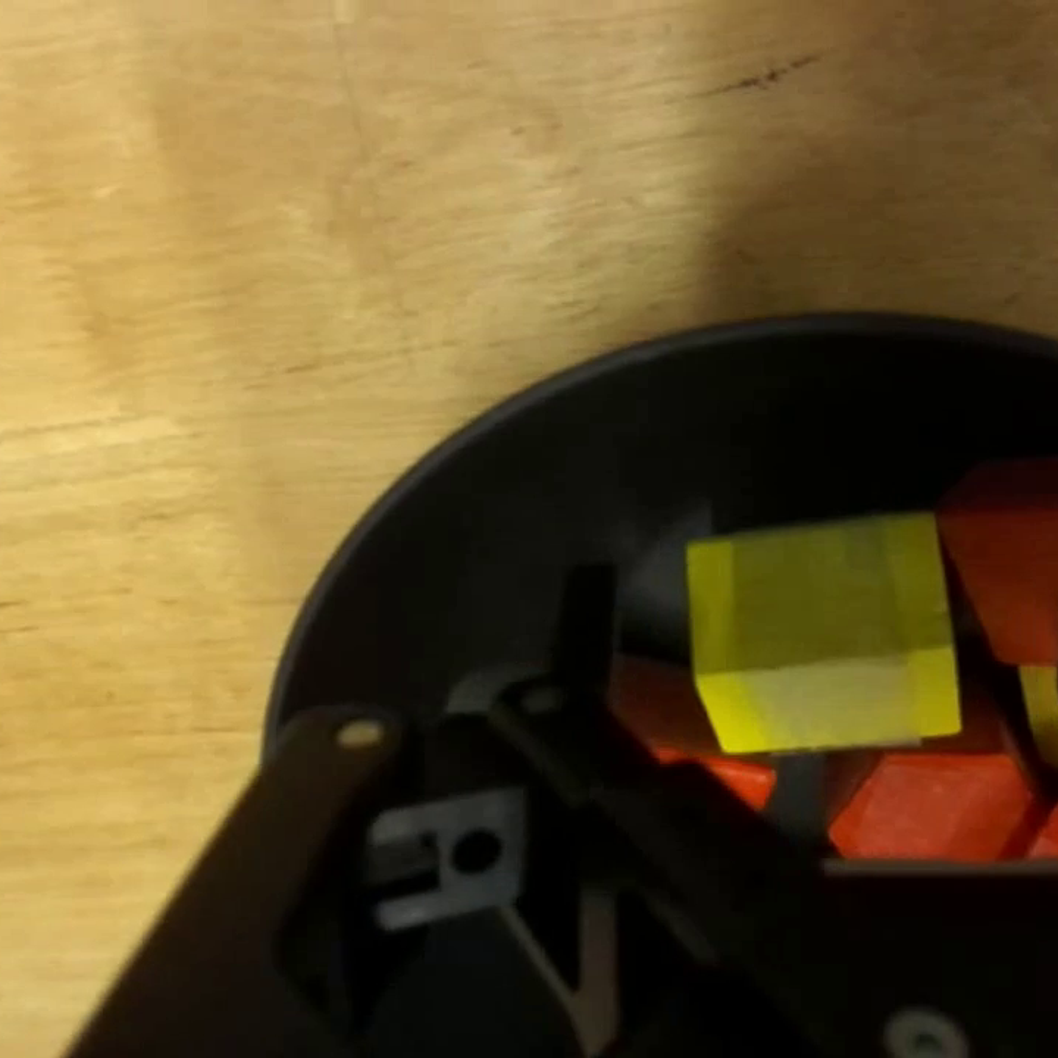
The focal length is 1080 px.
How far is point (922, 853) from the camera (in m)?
0.173
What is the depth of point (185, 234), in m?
0.200
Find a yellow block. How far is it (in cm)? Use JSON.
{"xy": [822, 631], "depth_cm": 15.3}
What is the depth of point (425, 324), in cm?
20.0
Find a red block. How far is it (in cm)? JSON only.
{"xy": [1026, 559], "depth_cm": 15.7}
